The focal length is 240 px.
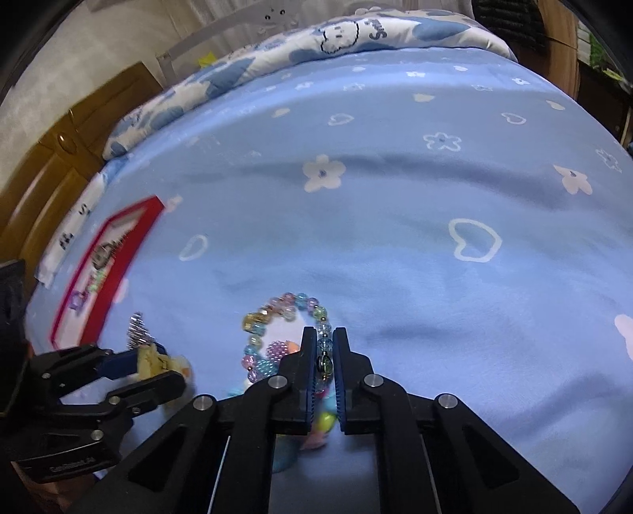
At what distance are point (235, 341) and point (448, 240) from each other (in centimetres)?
15.4

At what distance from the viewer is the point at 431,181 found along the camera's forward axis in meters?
0.18

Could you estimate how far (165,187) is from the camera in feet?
1.19

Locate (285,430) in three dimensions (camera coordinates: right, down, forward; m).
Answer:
(-0.011, 0.049, 0.063)

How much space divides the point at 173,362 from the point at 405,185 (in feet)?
0.72

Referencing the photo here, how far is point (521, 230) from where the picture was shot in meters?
0.12

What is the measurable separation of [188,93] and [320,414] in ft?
3.94

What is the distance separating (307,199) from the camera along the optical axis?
0.21 m

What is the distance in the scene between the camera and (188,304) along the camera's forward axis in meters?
0.18

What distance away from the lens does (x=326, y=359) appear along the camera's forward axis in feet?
0.36

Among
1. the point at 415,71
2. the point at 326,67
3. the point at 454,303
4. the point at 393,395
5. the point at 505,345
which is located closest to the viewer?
the point at 393,395

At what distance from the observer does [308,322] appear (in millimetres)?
137

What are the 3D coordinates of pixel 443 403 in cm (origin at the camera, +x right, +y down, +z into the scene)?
(3.9, 4.2, 6.1)

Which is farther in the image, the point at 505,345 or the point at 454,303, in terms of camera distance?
the point at 454,303

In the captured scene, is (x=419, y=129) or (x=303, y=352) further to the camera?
(x=419, y=129)

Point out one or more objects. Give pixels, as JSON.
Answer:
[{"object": "wooden headboard", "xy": [47, 169]}, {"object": "pastel bead bracelet", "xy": [273, 320]}]

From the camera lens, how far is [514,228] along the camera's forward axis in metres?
0.13

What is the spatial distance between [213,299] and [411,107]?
33.5 centimetres
